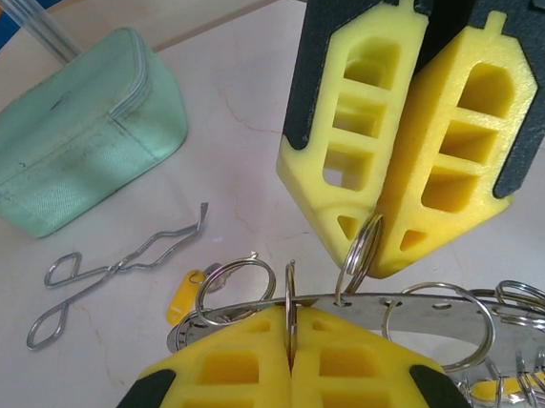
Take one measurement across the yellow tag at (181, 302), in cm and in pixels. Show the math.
Real span ≈ 4.8 cm
Endpoints: (171, 324), (198, 270)
Apparent span = √((198 − 171)² + (324 − 270)²) = 60 px
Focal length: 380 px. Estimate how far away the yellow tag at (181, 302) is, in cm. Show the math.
Depth = focal length × real span / apparent span = 380 × 4.8 / 60 = 30.4 cm
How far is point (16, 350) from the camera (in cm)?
37.2
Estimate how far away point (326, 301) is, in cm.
8.8
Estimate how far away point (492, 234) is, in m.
0.24
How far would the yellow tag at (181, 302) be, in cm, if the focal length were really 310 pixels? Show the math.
Depth = focal length × real span / apparent span = 310 × 4.8 / 60 = 24.8 cm
